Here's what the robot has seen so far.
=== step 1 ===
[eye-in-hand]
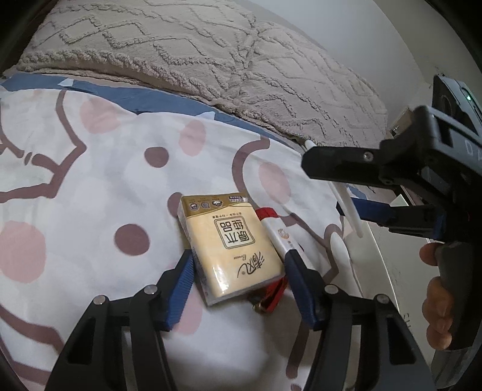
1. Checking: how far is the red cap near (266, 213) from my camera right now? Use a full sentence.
From the viewpoint of this photo, the red cap near (266, 213) is 173 mm away.
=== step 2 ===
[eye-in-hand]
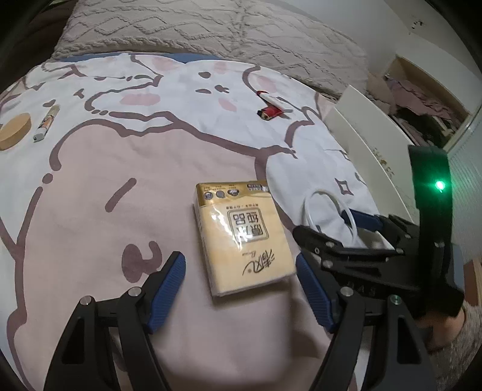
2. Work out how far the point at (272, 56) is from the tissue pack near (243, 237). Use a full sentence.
The 3D distance between the point at (272, 56) and the tissue pack near (243, 237) comes to 669 mm.
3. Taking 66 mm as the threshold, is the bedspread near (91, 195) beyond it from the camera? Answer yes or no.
yes
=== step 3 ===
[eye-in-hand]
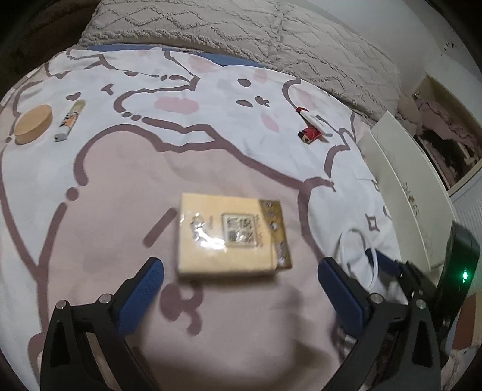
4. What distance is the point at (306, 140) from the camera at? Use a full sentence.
The point at (306, 140) sits 248 mm from the camera.
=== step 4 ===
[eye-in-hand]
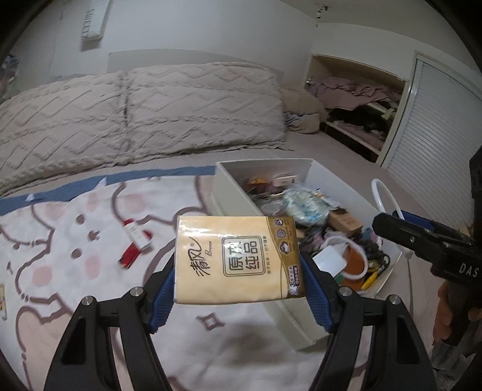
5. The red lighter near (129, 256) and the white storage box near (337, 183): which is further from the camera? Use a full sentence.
Comparing how far the red lighter near (129, 256) and the white storage box near (337, 183) are from the camera, the farther is the white storage box.
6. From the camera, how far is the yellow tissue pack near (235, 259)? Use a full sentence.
The camera is separated from the yellow tissue pack near (235, 259) by 95 mm.
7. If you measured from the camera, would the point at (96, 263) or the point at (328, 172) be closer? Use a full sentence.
Measured from the camera, the closer of the point at (96, 263) and the point at (328, 172) is the point at (96, 263).
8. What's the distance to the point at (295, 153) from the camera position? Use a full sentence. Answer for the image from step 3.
Along the camera's viewing axis, the point at (295, 153) is 211 mm out.
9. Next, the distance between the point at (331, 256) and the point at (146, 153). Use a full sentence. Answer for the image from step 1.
The real-world distance between the point at (331, 256) and the point at (146, 153) is approximately 226 mm.
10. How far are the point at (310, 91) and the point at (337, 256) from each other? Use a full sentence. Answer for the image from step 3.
Measured in 3D, the distance from the point at (310, 91) to the point at (337, 256) is 327 mm.
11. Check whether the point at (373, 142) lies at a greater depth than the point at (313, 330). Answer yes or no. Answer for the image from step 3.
yes
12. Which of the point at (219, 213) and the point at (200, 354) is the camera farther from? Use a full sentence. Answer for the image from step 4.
Out of the point at (219, 213) and the point at (200, 354), the one further from the camera is the point at (219, 213).
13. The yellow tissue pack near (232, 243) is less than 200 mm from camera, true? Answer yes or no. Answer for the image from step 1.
yes
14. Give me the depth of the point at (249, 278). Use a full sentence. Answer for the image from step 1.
The distance from the camera to the point at (249, 278) is 106 mm.
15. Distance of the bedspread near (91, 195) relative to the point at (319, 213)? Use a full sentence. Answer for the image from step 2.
Taking depth into account, the point at (319, 213) and the bedspread near (91, 195) are 204 mm apart.
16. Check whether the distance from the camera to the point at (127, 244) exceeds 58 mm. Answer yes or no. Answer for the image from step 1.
yes
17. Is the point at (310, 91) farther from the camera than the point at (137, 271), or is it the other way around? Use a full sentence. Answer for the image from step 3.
Of the point at (310, 91) and the point at (137, 271), the more remote from the camera is the point at (310, 91).
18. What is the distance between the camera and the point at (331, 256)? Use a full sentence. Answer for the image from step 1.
Relative to the camera, the point at (331, 256) sits at a depth of 194 mm.
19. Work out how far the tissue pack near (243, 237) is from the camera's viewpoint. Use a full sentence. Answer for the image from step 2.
The distance from the camera to the tissue pack near (243, 237) comes out to 108 mm.
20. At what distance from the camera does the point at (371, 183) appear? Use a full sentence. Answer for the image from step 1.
The point at (371, 183) lies at roughly 71 mm from the camera.
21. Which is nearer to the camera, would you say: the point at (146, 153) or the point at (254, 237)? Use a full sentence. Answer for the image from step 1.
Of the point at (146, 153) and the point at (254, 237), the shallower in depth is the point at (254, 237).
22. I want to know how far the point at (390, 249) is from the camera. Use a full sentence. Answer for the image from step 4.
The distance from the camera to the point at (390, 249) is 274 mm.
